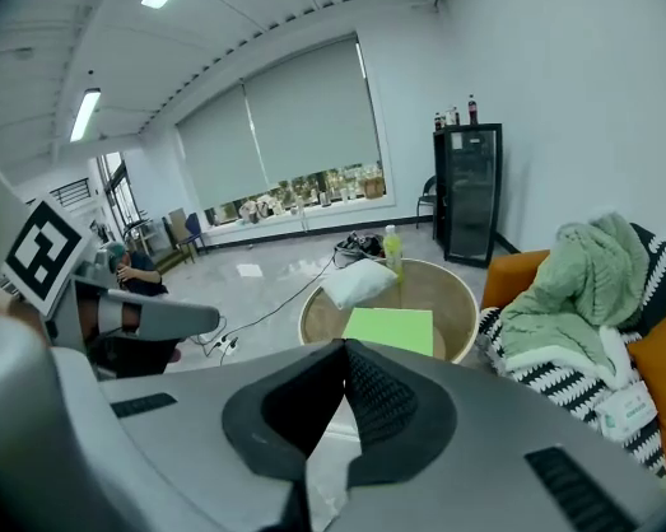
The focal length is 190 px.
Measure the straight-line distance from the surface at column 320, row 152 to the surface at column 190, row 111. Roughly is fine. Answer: Approx. 2.7 meters
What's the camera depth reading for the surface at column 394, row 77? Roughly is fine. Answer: Approx. 1.5 meters
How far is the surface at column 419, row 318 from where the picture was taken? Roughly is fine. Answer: Approx. 0.5 meters
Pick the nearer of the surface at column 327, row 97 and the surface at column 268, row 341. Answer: The surface at column 268, row 341
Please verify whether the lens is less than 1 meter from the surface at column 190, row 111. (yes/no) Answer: No
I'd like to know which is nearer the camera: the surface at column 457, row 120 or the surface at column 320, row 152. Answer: The surface at column 457, row 120
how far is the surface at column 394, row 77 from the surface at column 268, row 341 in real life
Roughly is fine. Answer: Approx. 2.9 meters
